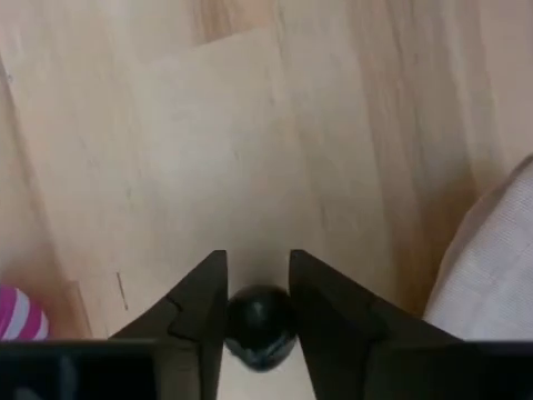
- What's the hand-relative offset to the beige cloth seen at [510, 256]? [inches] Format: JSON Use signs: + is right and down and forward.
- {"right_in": 2.4, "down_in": -0.4, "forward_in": -0.6}
